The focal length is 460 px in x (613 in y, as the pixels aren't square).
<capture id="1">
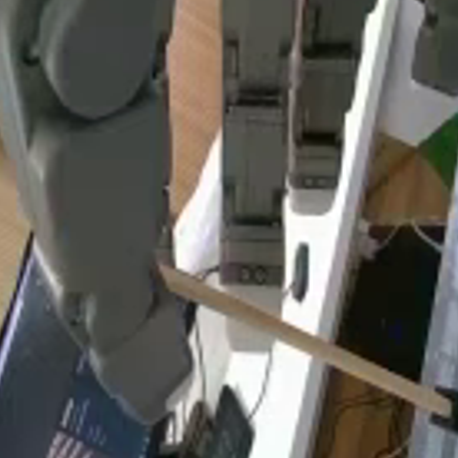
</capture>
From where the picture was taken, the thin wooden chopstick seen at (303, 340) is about 0.5 feet away.
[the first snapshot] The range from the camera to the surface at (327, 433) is 5.9 feet.
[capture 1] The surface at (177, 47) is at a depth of 8.2 feet.
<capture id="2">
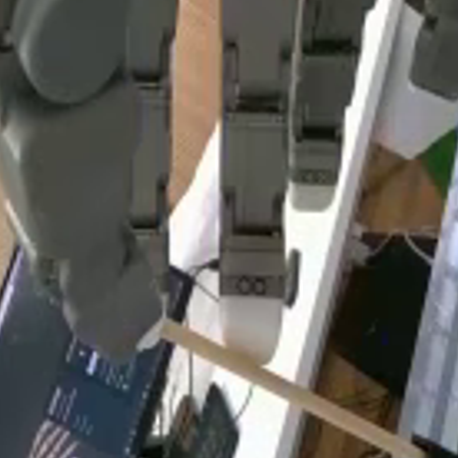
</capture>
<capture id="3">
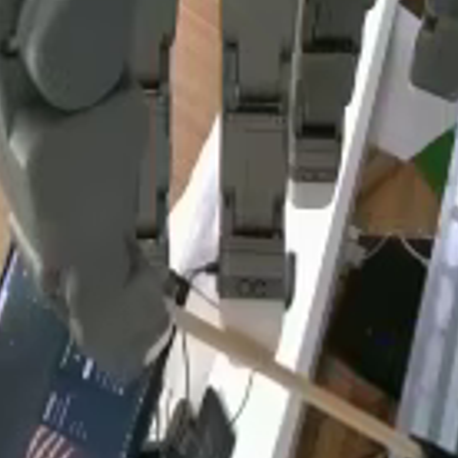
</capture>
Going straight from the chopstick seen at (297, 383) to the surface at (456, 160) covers 0.5 feet.
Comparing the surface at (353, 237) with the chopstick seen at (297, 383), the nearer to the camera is the chopstick seen at (297, 383).
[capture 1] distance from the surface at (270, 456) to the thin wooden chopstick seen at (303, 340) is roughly 1.4 feet
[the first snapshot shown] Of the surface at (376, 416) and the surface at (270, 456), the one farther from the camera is the surface at (376, 416).
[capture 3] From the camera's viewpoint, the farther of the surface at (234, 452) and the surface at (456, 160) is the surface at (234, 452).
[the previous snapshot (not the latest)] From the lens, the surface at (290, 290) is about 2.0 feet away.
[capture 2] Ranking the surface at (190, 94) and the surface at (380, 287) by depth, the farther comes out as the surface at (190, 94).
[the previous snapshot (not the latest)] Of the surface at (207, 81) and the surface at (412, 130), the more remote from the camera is the surface at (207, 81).
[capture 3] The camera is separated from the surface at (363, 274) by 3.1 feet.
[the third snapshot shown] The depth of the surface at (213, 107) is 8.2 feet.
